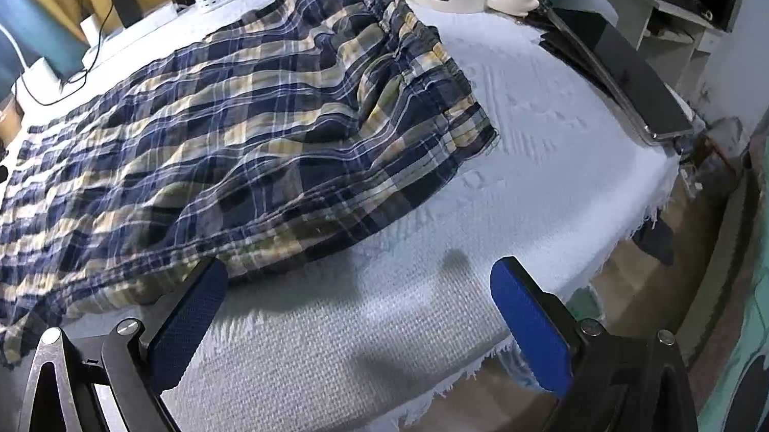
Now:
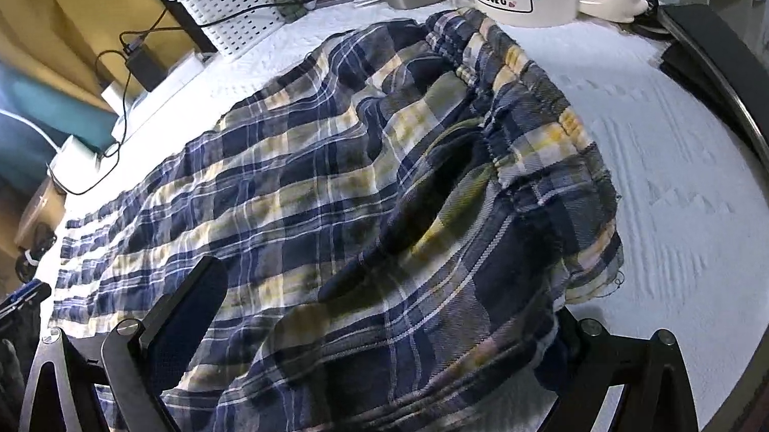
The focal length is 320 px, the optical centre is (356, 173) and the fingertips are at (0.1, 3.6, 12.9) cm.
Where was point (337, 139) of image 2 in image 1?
[299, 53]
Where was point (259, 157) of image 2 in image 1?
[237, 59]
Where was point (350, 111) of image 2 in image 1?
[308, 39]
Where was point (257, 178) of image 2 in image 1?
[234, 68]
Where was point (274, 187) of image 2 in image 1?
[249, 72]
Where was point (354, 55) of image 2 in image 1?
[315, 5]
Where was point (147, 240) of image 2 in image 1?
[127, 118]
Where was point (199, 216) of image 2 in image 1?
[181, 94]
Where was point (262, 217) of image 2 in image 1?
[236, 89]
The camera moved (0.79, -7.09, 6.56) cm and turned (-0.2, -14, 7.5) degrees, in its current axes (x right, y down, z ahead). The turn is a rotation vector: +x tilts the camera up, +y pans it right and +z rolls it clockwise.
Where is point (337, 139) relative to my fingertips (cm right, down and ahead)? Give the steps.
In image 1: (299, 53)
Lens distortion: too large to triangulate
Depth ≈ 15.4 cm
Right of the camera = (x − centre x) × depth / focal length = (337 − 356) × 15.4 / 320 = -0.9 cm
Down from the camera = (y − centre y) × depth / focal length = (139 − 173) × 15.4 / 320 = -1.6 cm
From the fingertips = (right, down, depth) − fingertips = (-0.9, -1.6, 15.4) − (0.1, 3.6, 12.9) = (-1.0, -5.2, 2.5) cm
Between the fingers? no
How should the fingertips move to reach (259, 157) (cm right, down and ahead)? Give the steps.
In image 1: (237, 59)
Lens distortion: too large to triangulate
Depth ≈ 17.1 cm
Right of the camera ≈ -5.4 cm
Down from the camera ≈ -0.9 cm
From the fingertips = (right, down, depth) − fingertips = (-5.4, -0.9, 17.1) − (0.1, 3.6, 12.9) = (-5.5, -4.5, 4.2) cm
Between the fingers? no
